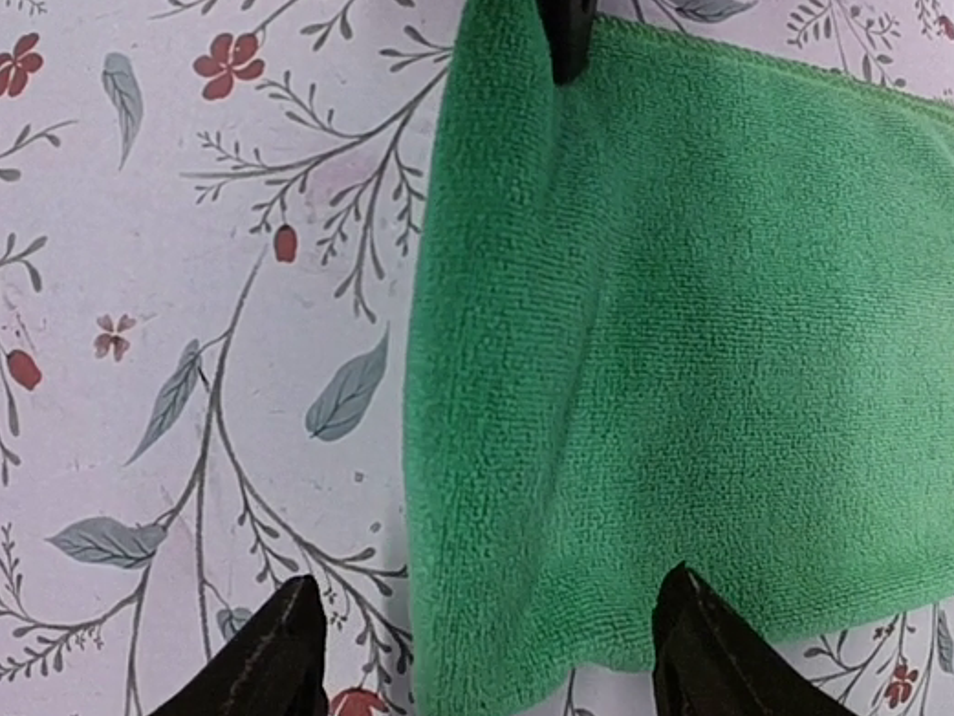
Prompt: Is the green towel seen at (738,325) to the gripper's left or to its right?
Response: right

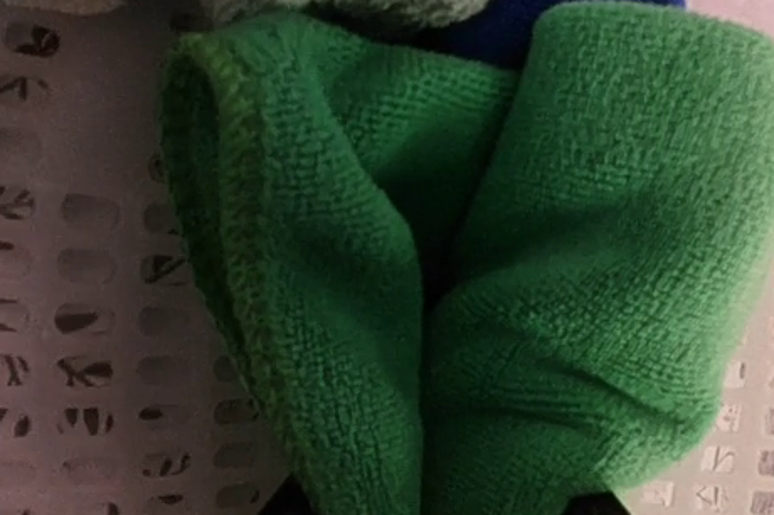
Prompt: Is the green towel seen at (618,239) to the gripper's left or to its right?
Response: right

